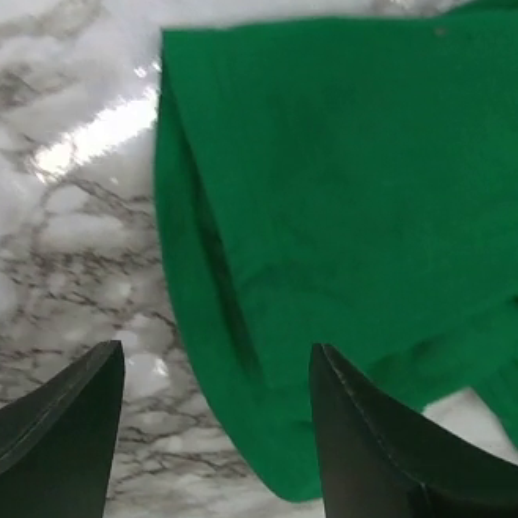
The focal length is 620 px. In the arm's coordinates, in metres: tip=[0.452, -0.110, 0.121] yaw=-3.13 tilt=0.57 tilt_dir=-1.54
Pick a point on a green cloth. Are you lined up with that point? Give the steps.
Green cloth: at (484, 196)
Spot straight below the gripper: (227, 264)
Gap right in the picture ~ 0.090 m
Gap up in the picture ~ 0.025 m
Picture right, in the arm's axes = (cos(yaw), sin(yaw)) = (cos(-3.13), sin(-3.13)) = (-1.000, -0.012)
Picture up, in the arm's axes = (-sin(yaw), cos(yaw)) = (0.012, -1.000)
Move = gap right * picture right + gap up * picture up = 0.090 * (-1.000, -0.012) + 0.025 * (0.012, -1.000) = (-0.090, -0.026) m
Goal = tip + move = (0.452, -0.110) + (-0.090, -0.026) = (0.362, -0.136) m
Length of the move = sqrt((-0.090)**2 + (-0.026)**2) = 0.094 m
Lined up (within 0.02 m)? 0.094 >= 0.02, so no
